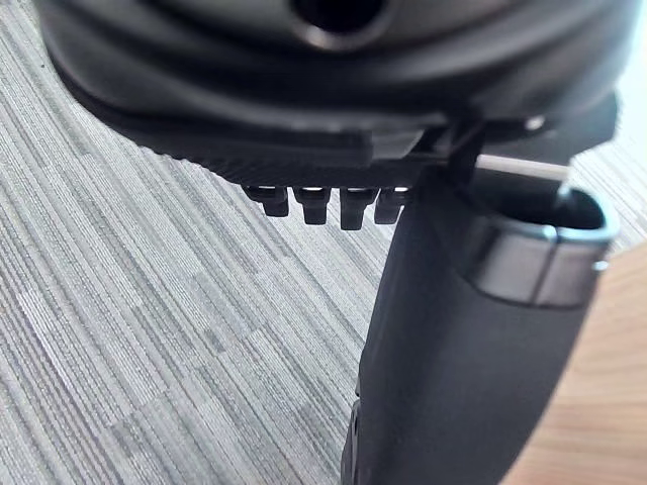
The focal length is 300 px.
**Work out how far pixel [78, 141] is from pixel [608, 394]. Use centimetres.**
87.3 centimetres

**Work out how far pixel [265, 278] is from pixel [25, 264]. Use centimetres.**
37.6 centimetres

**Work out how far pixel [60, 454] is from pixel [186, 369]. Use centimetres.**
18.0 centimetres

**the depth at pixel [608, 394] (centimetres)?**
I'd estimate 24.3 centimetres.

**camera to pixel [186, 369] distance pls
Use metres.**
About 0.493 metres from the camera.

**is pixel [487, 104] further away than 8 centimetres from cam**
nope

